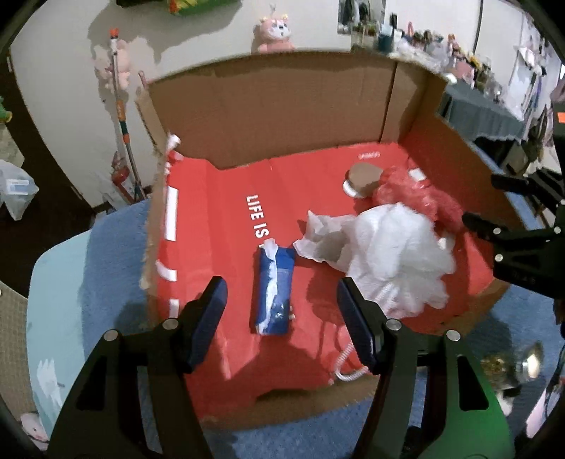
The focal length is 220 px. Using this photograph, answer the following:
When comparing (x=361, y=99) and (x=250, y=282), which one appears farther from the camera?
(x=361, y=99)

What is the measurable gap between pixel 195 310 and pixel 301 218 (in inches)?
6.14

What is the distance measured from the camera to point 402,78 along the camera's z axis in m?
0.203

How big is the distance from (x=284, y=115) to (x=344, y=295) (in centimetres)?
20.5

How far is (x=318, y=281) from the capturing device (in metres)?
0.182

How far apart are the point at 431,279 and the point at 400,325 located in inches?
3.09

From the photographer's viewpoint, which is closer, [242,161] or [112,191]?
[242,161]

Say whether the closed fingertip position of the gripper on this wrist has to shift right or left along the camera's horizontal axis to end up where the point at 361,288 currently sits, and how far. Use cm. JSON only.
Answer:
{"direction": "right", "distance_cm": 5.4}

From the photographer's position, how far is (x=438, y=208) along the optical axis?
0.638 feet

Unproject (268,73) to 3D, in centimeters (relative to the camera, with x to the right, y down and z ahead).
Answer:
(-1.2, -15.1, 17.9)

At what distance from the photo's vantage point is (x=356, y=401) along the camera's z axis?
0.310ft

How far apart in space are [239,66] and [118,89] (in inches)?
35.62

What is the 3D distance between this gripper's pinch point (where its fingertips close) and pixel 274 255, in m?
0.049

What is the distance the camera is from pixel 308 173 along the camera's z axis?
256 mm

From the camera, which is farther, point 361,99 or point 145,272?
point 361,99

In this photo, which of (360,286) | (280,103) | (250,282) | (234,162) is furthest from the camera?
(234,162)

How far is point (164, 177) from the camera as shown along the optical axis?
0.172 meters

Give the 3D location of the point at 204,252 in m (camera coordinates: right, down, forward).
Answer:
(-0.066, 0.024, 0.180)

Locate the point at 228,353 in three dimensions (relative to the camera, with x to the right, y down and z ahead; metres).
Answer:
(-0.039, 0.096, 0.140)

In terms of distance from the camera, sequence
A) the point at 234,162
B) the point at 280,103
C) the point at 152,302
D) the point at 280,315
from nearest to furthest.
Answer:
the point at 152,302 < the point at 280,315 < the point at 280,103 < the point at 234,162

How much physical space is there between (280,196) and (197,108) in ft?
0.432

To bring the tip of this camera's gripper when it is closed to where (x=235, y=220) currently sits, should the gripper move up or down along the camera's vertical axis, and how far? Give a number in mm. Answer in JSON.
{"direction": "up", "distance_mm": 39}

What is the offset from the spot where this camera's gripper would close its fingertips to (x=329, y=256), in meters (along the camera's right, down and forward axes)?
(0.041, -0.009, 0.046)

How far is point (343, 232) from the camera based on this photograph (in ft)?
0.509

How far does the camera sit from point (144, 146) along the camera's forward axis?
97.1 cm

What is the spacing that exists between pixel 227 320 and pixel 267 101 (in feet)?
0.704

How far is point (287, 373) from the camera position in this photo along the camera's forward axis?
135mm
